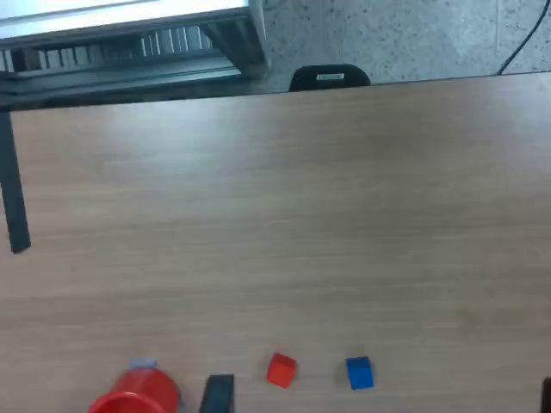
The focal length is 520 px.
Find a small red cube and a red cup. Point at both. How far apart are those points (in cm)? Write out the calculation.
Small red cube: pixel (281, 369), depth ≈ 58.9 cm
Red cup: pixel (144, 391), depth ≈ 55.6 cm
Offset in the image plane ≈ 14.5 cm
Depth offset = 58.9 - 55.6 = 3.3 cm
Distance = √(offset in the image plane² + depth offset²) = √(14.5² + 3.3²) = 14.9 cm
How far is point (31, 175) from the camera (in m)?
0.585
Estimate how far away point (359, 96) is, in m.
0.562
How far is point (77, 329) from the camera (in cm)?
61.4
